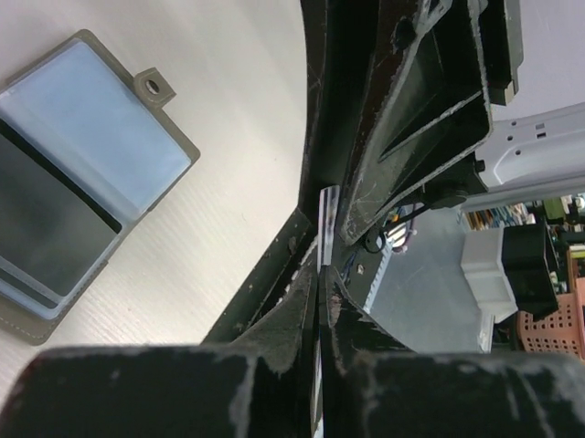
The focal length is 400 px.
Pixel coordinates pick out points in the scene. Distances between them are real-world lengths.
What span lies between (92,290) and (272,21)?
1.070 feet

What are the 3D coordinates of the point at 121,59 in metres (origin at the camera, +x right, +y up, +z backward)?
(-0.118, 0.111, -0.283)

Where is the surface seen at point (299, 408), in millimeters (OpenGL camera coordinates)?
(1, -26, -55)

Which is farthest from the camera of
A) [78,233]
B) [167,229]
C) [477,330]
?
[477,330]

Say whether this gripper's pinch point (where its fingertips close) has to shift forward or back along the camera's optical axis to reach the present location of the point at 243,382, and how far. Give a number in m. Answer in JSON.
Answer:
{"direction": "back", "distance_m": 0.117}

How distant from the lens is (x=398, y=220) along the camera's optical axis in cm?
53.7

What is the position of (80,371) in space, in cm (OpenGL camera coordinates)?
(-1.7, -1.2, -3.3)

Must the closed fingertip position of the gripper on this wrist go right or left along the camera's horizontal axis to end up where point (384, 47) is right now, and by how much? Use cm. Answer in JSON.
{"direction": "right", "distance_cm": 2.1}

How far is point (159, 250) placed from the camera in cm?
28.3

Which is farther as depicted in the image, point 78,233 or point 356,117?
point 78,233

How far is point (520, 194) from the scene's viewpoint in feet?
2.173

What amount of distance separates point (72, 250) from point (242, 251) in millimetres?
139

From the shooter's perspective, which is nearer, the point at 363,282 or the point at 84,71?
the point at 84,71

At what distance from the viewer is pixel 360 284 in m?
0.471

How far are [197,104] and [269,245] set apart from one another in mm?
137

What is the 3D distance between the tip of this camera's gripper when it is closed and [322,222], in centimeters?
2.0

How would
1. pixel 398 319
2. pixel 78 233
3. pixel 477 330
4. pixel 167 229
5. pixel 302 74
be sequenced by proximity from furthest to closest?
pixel 477 330, pixel 398 319, pixel 302 74, pixel 167 229, pixel 78 233

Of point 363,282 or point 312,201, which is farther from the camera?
point 363,282

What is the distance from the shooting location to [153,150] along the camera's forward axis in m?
0.269

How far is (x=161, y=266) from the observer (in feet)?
0.927

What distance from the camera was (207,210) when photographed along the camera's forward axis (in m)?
0.321

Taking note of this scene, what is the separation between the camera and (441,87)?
15.5 cm

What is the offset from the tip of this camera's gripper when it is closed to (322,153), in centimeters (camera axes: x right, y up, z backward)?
(0.3, 4.7, -2.1)

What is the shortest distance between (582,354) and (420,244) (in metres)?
0.753

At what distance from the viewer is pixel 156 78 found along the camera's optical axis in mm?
260

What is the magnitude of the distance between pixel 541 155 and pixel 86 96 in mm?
408

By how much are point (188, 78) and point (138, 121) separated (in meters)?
0.083
